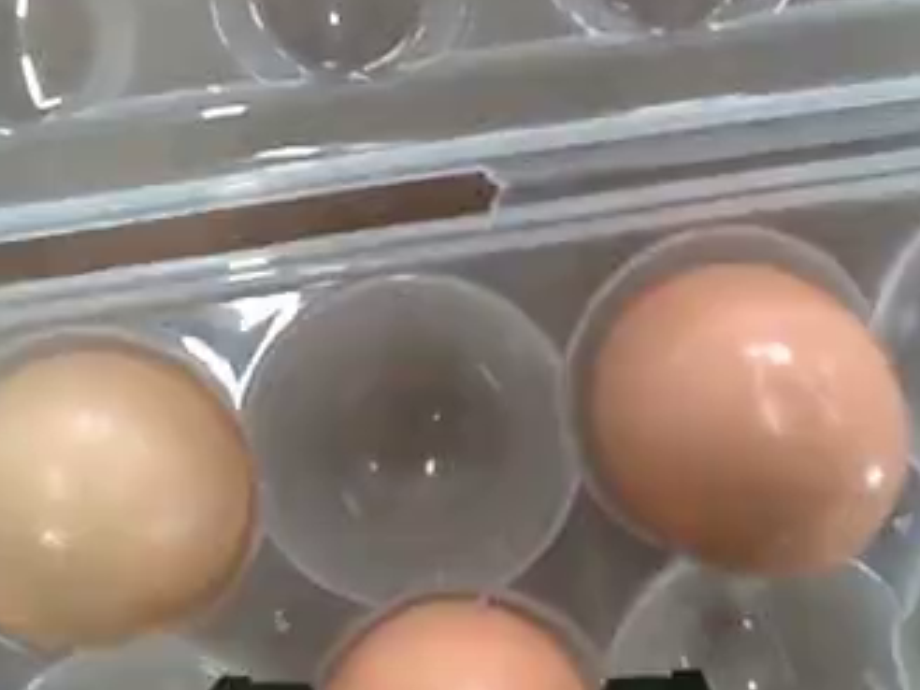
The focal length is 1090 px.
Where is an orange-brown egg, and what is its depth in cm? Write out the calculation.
Position in the image: (93, 483)
Opposite edges: (79, 348), (116, 640)
Size in the image = sqrt((116 - 79)**2 + (640 - 348)**2) = 294 px
Actual size ~ 4.0 cm
Distance from the camera = focal length * actual size / size in the image = 1090 * 4.0 / 294 = 14.8 cm
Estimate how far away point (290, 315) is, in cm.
15.5
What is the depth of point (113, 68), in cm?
15.5
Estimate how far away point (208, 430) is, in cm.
15.0
